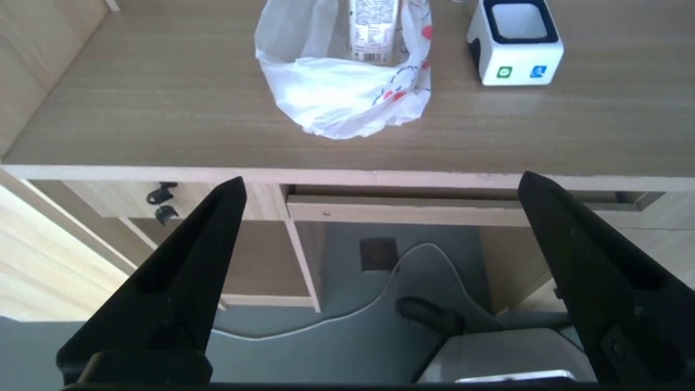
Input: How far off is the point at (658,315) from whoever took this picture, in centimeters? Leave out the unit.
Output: 7.3
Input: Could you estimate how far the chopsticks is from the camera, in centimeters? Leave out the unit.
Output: chopsticks not visible
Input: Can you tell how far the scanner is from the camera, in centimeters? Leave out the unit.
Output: 45.0
